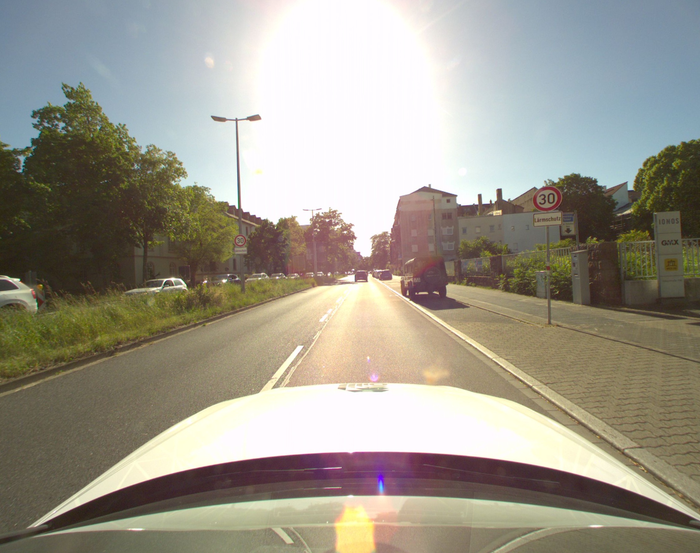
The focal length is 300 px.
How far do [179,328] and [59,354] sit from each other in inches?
116

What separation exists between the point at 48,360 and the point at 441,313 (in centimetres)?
937

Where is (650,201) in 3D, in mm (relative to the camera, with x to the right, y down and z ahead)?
(47568, -11665, 46054)

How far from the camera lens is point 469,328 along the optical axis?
7326mm

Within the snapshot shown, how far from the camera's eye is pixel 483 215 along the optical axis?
69.2m

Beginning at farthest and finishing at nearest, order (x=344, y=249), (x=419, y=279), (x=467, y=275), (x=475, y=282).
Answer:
(x=344, y=249)
(x=467, y=275)
(x=475, y=282)
(x=419, y=279)

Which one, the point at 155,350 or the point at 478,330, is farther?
the point at 478,330

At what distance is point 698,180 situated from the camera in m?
40.3

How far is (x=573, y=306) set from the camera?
9.00 m

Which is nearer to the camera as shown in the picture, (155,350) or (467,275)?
(155,350)

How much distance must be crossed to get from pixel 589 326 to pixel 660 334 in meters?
1.10

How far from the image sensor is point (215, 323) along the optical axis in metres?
9.39

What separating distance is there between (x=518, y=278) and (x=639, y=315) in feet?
21.1

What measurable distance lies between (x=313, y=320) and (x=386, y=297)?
7.80m

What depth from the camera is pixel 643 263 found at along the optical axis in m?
10.6

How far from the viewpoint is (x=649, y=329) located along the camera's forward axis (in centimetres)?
576

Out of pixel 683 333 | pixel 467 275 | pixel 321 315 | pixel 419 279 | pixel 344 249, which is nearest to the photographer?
pixel 683 333

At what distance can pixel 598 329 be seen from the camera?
6.08 meters

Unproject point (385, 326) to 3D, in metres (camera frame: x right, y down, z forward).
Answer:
(0.97, 1.33, 8.13)

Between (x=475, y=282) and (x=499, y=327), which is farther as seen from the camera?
(x=475, y=282)

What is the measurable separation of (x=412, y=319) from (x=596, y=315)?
182 inches

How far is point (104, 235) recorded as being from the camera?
2288 centimetres

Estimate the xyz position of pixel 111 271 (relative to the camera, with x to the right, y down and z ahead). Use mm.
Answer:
(-27519, -629, 35929)
